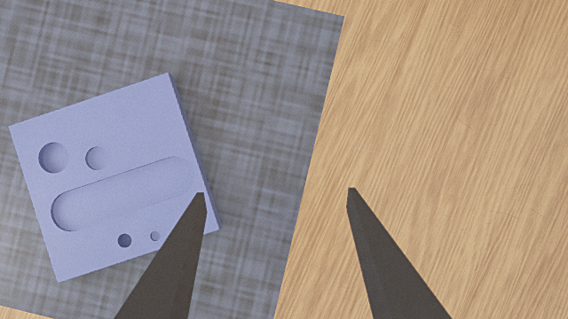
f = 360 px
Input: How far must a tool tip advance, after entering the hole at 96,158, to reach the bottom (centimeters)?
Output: 0.3 cm
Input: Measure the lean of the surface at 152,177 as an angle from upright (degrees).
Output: 90 degrees
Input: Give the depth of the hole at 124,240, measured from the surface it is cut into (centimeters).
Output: 0.8 cm
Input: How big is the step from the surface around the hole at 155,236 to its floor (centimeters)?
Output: 0.3 cm
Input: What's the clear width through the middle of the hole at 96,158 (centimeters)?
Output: 2.0 cm
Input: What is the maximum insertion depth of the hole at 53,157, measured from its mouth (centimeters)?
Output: 0.5 cm
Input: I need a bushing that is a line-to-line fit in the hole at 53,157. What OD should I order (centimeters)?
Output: 2.6 cm
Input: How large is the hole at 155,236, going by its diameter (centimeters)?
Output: 0.8 cm
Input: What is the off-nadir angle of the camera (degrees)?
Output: 2 degrees
